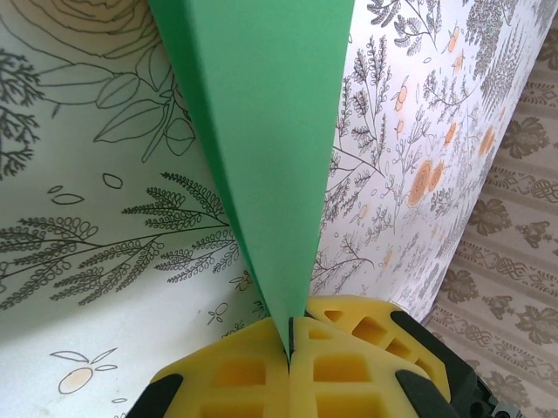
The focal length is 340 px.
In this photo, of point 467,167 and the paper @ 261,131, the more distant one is point 467,167.
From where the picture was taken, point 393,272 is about 31.2 centimetres away.
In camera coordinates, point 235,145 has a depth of 9.9 centimetres.
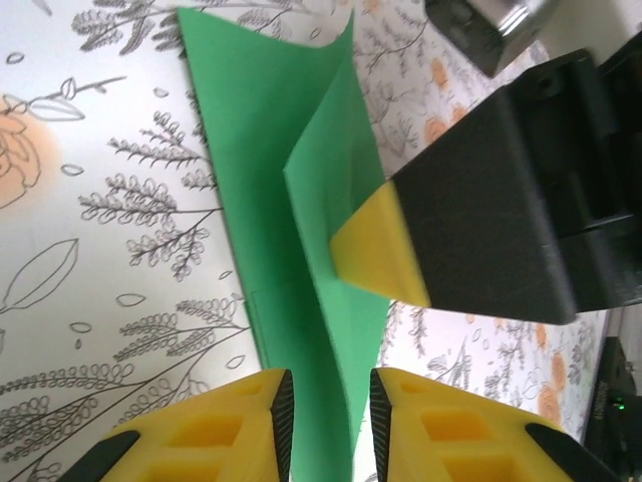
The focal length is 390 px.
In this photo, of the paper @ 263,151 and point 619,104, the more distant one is the paper @ 263,151.
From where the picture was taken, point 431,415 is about 6.9 centimetres away.
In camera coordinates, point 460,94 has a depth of 27.6 centimetres.
